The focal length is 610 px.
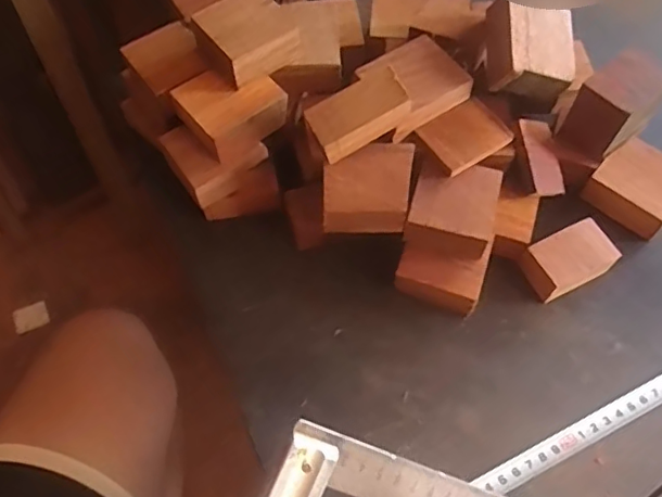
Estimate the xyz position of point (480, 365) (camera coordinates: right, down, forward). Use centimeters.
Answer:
(10.0, 7.8, 40.8)

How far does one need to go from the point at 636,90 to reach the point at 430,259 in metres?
0.19

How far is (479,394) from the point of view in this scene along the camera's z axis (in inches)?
15.64

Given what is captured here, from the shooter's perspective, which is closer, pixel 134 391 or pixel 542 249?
pixel 542 249

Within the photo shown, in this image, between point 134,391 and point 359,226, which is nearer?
point 359,226

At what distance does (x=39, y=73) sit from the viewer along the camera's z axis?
4.088 feet

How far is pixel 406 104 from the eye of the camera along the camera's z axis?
1.247ft

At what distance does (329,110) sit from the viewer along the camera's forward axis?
380mm

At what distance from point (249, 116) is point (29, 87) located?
1.07 m

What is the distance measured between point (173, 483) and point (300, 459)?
1.463 feet

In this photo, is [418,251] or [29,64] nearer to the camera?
[418,251]

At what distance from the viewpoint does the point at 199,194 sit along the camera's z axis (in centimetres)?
42.6

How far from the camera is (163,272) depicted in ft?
4.61

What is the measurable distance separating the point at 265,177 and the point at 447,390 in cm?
19.8

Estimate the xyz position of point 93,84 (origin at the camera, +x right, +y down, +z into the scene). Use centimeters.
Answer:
(-50.3, -34.9, 129.1)

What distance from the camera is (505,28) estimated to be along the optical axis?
0.42 metres

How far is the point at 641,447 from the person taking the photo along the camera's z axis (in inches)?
15.21

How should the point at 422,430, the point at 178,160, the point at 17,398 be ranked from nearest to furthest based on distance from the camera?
the point at 422,430 → the point at 178,160 → the point at 17,398

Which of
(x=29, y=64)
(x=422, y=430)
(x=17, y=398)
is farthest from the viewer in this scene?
(x=29, y=64)

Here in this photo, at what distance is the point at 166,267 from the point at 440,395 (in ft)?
3.62

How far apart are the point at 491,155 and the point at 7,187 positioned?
1329mm

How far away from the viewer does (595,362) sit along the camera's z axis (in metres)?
0.41

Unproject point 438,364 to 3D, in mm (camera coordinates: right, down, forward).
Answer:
(73, 78, 410)
